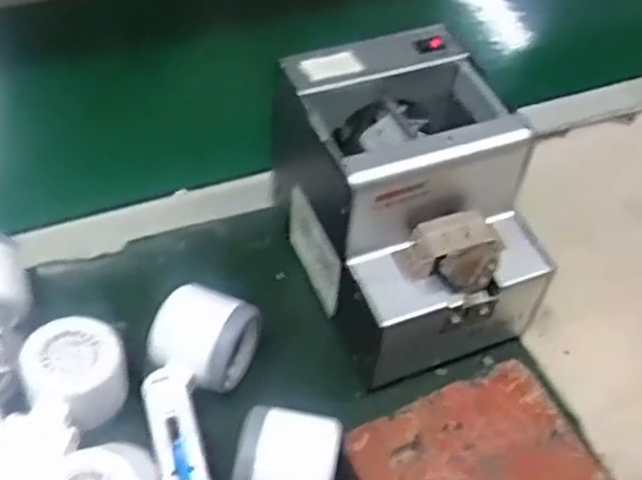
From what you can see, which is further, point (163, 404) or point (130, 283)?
point (130, 283)

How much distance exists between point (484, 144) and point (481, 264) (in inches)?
2.87

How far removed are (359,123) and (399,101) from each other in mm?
31

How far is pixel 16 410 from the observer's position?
0.482 meters

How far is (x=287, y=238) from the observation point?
1.949 ft

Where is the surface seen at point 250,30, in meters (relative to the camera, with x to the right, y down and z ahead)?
(-0.077, -0.230, 0.885)

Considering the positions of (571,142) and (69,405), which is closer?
(69,405)

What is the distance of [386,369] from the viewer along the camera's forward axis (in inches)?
20.70

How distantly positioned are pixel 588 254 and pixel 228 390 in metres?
0.296

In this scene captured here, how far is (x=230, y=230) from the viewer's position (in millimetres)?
602

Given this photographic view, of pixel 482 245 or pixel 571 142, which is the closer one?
pixel 482 245

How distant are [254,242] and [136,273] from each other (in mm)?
90

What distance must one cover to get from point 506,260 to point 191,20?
1.656 ft

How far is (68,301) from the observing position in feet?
1.772

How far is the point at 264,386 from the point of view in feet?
1.680

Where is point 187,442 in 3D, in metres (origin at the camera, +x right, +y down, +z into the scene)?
(-0.076, 0.116, 0.454)

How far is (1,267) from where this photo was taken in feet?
1.688

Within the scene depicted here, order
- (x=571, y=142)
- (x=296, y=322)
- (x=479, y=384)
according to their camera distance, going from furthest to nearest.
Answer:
(x=571, y=142), (x=296, y=322), (x=479, y=384)

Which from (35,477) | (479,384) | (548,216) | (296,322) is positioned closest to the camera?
(35,477)

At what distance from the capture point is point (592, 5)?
1.169 m

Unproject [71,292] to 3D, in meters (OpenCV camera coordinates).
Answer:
(-0.168, 0.036, 0.542)

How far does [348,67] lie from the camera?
0.506m

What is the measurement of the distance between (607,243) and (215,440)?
337mm
